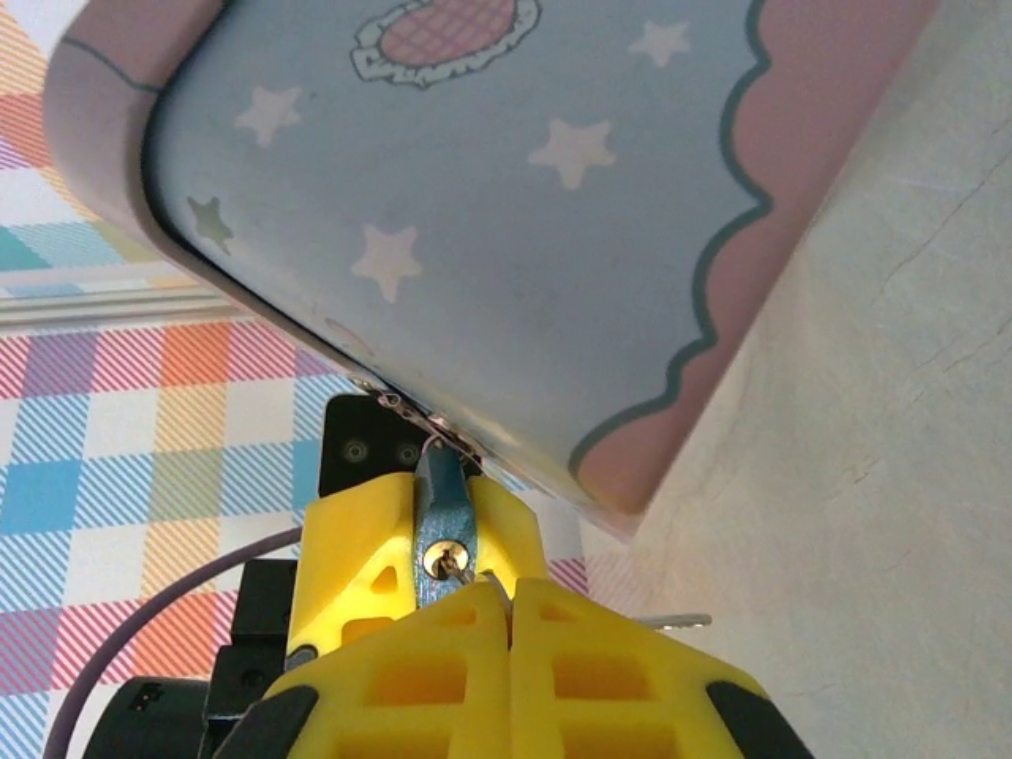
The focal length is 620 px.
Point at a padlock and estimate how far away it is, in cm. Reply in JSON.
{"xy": [446, 522], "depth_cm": 11.1}
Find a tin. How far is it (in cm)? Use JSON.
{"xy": [521, 206], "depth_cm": 5.1}
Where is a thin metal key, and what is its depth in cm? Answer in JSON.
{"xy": [456, 571], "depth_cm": 11.3}
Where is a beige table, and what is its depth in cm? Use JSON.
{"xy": [886, 475], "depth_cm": 18.2}
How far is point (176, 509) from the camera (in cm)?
76.0
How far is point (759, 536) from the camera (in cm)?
26.5
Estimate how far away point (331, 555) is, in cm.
12.5
